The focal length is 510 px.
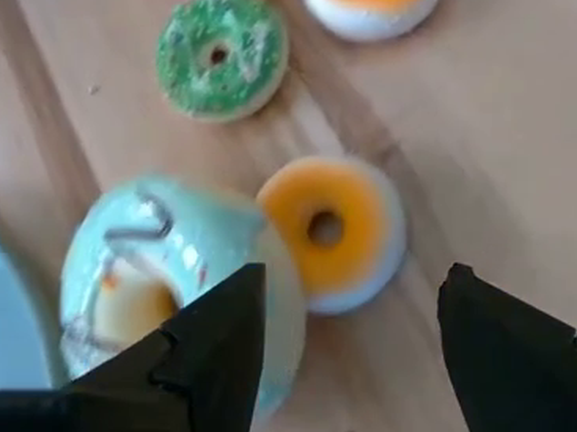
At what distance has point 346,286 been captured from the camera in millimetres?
146

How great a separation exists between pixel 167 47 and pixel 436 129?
98 mm

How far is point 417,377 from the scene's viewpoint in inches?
6.06

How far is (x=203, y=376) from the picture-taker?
63 millimetres

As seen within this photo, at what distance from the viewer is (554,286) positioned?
146 mm

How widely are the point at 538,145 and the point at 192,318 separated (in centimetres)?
12.5

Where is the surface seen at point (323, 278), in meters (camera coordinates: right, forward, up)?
(0.010, 0.148, -0.018)

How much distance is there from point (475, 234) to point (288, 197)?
0.059 m

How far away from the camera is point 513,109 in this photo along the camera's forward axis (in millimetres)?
158

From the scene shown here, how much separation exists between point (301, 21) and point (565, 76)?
0.092m

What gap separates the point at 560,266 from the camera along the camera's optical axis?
147 mm

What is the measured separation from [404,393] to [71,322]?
0.103 metres

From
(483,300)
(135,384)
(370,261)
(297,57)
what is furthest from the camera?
(297,57)

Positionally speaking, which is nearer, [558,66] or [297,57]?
[558,66]

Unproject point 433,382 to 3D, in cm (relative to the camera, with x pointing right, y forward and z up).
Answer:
(4.4, 15.2, -5.0)

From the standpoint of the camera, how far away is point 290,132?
179mm

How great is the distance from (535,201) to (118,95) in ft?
0.517

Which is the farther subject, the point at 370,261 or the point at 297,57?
the point at 297,57

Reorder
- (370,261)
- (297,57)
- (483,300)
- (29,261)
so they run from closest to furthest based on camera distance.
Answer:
(483,300), (370,261), (297,57), (29,261)

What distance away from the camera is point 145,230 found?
139mm

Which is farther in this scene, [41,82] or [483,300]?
[41,82]

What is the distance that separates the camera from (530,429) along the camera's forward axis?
0.069 metres

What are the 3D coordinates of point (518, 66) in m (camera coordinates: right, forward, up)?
(0.074, 0.159, 0.048)
